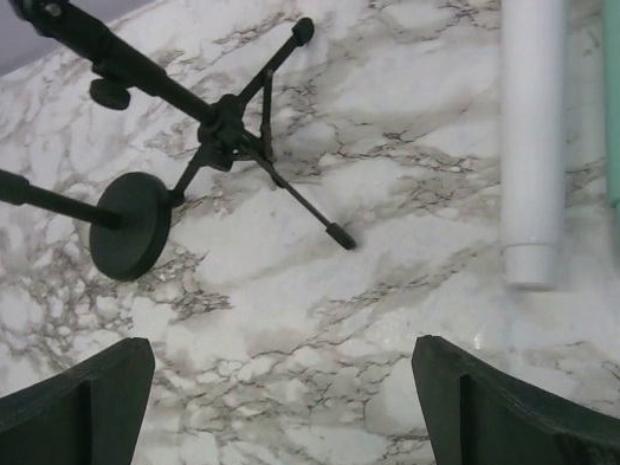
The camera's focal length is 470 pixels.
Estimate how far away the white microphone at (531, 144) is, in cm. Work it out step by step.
Actual size ~ 3.1 cm
Endpoints: (501, 144), (563, 144)
Size in pixels = 563 - 501 = 62 px
Distance from the camera = focal length * actual size / size in pixels = 470 * 3.1 / 62 = 23.5 cm
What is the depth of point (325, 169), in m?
0.350
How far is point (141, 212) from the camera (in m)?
0.434
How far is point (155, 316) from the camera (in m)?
0.425
